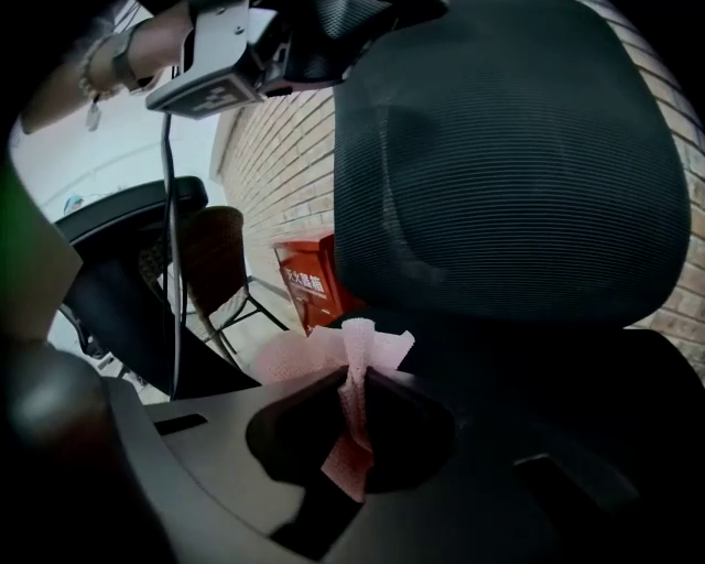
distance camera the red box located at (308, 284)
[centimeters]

around 46.9 centimeters

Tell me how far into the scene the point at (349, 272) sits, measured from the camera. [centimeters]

around 20.0 centimeters

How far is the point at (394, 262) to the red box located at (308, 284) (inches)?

around 14.1 inches

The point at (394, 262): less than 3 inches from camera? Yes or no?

no

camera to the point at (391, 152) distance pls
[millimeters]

around 115 millimeters

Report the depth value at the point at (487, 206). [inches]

around 3.6 inches

